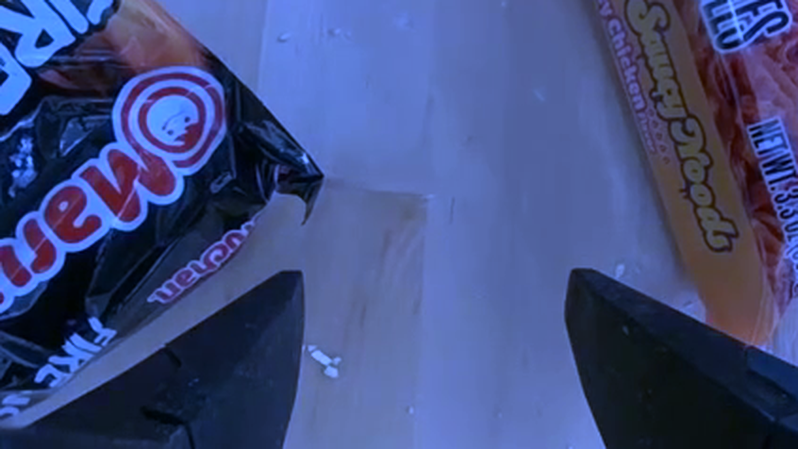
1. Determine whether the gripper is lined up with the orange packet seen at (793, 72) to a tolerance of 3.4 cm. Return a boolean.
False
